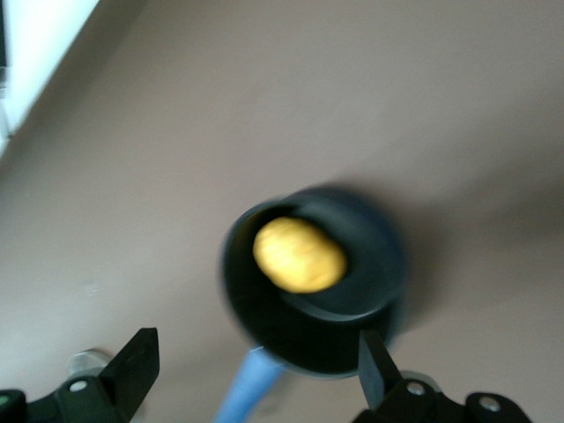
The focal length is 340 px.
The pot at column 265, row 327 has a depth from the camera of three hundred sixty-three millimetres.
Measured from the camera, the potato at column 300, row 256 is three hundred twenty-nine millimetres away.
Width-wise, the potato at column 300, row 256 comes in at eighty-seven millimetres.
